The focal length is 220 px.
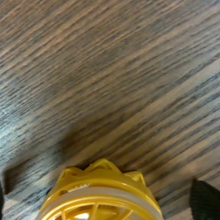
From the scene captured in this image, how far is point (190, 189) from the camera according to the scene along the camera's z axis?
0.10 meters

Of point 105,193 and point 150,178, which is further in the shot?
point 150,178

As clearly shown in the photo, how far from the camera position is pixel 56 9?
7.7cm

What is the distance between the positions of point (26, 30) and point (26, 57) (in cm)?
1.0

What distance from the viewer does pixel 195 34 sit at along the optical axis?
3.17 inches

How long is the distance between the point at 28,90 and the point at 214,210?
3.19 inches

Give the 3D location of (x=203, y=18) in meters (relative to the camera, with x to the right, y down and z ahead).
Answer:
(0.033, -0.032, 0.079)

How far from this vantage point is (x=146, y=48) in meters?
0.08

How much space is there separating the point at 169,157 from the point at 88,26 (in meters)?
0.06

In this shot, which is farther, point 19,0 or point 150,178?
point 150,178

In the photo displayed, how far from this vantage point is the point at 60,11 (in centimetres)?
7.8

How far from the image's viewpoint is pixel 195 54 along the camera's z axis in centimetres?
8.2

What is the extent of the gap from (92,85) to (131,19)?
0.03m

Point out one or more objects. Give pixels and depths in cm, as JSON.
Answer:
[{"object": "yellow wheel-shaped toy", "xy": [96, 203], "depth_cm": 7.2}]

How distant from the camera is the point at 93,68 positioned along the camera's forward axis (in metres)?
0.08

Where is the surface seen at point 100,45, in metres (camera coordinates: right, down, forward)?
(-0.004, -0.024, 0.081)

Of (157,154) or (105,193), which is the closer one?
(105,193)

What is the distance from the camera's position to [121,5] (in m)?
0.08
